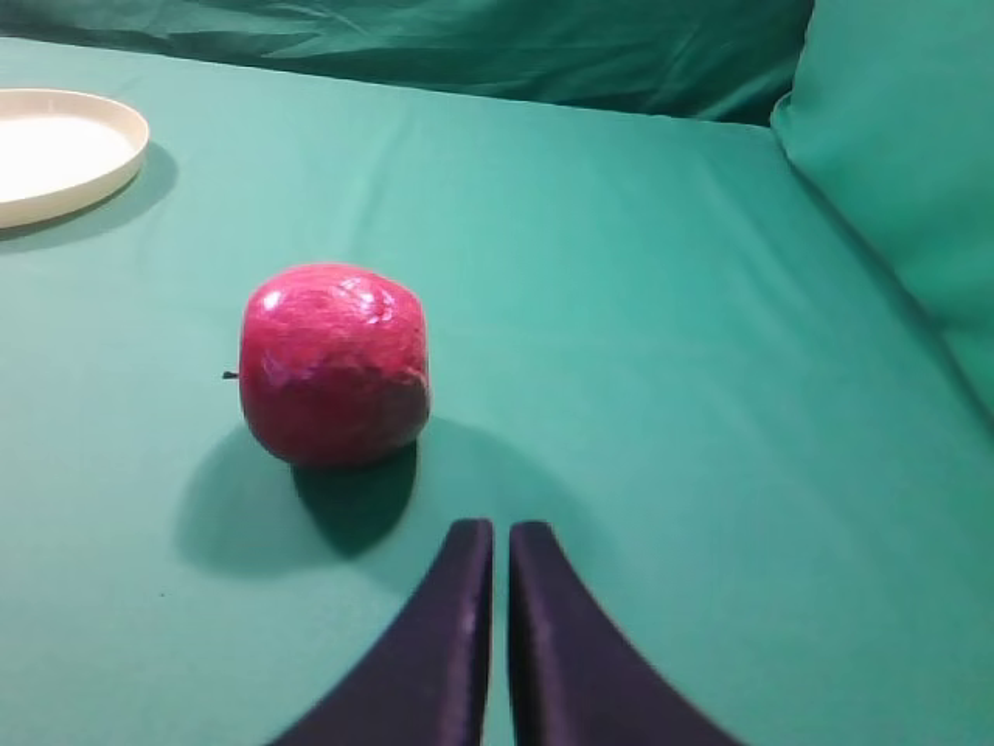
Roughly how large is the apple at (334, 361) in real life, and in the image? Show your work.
True span ≈ 7.7 cm
Endpoints: (334, 264), (334, 467)
Span in pixels = 467 - 264 = 203 px
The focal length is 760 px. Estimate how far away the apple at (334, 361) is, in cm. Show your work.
Depth = focal length × true span / span in pixels = 760 × 7.7 / 203 = 28.8 cm
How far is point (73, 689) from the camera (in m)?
0.235
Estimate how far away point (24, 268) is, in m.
0.408
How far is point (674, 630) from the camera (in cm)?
26.9
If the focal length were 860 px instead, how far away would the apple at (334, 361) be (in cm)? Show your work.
Depth = focal length × true span / span in pixels = 860 × 7.7 / 203 = 32.6 cm
